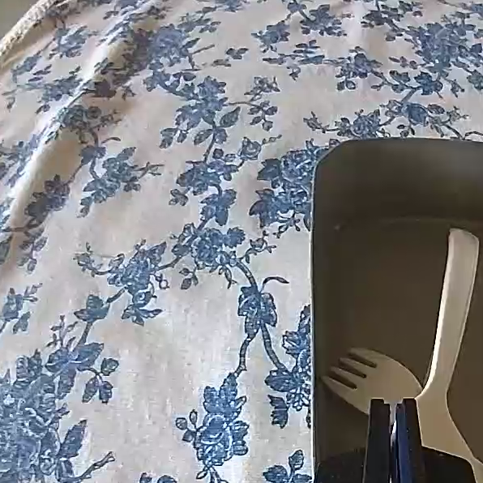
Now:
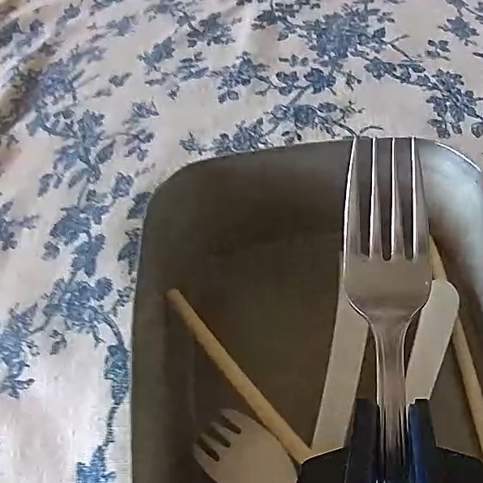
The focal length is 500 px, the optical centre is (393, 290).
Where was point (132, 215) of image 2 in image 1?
[262, 177]
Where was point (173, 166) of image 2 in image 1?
[298, 139]
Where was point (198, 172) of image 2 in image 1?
[355, 148]
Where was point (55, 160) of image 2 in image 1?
[177, 117]
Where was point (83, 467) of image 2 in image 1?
[211, 391]
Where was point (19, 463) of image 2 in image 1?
[140, 385]
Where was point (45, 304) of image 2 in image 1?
[174, 244]
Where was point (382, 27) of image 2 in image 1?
[479, 43]
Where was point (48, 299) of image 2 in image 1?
[177, 240]
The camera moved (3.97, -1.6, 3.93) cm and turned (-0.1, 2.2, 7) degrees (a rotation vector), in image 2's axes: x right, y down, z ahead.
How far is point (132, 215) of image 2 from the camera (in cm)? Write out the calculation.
Match in image 1: (262, 177)
Lens distortion: too large to triangulate
Depth ≈ 22.2 cm
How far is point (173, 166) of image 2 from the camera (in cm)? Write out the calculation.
Match in image 1: (298, 139)
Lens distortion: too large to triangulate
Depth ≈ 24.3 cm
